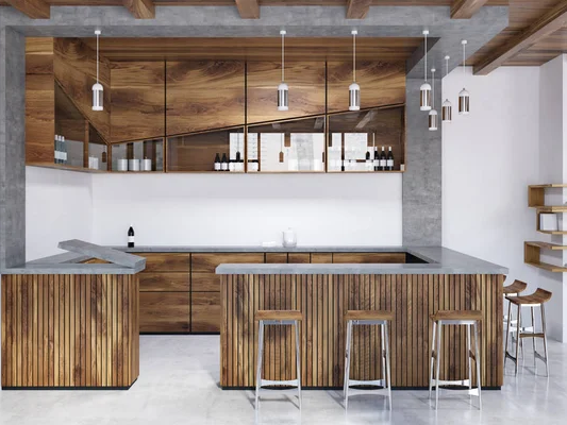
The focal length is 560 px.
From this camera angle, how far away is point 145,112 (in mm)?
6466

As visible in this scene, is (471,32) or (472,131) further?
(472,131)

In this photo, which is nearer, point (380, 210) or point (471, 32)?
point (471, 32)

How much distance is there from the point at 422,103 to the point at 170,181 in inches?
137

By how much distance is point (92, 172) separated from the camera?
20.9 ft

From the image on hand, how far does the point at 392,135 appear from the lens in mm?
6514

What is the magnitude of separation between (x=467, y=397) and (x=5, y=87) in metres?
4.37

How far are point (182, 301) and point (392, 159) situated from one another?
115 inches

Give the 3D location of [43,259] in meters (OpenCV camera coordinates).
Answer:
(-2.18, 0.43, 5.10)

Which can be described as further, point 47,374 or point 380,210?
point 380,210

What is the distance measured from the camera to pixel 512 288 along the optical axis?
16.6ft

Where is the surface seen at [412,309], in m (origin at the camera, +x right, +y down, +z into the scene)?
(1.02, 0.77, 4.40)

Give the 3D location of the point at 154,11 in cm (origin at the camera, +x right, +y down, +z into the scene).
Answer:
(-103, -161, 447)

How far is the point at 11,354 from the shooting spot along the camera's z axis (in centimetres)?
447

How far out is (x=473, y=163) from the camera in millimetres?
6592

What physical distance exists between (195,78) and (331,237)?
2.48 m

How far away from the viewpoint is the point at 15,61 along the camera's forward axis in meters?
4.67

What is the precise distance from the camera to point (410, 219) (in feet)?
21.7

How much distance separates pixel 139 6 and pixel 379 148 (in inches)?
129

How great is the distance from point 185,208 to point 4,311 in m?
2.69

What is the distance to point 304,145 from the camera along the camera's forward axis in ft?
21.2
